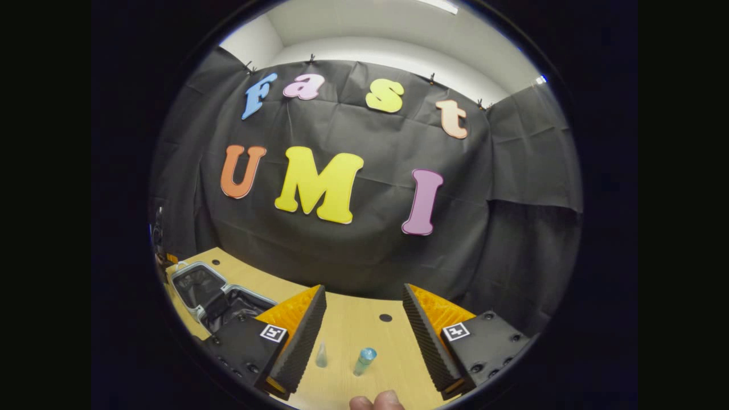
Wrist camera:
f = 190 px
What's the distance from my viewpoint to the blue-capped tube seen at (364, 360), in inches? 11.6 inches
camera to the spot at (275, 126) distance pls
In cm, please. 72.6 centimeters
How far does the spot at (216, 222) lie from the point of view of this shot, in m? 0.833 meters
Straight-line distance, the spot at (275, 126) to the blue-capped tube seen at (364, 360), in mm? 1051 millimeters
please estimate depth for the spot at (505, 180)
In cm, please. 79.2 centimeters
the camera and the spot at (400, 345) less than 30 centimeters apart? no
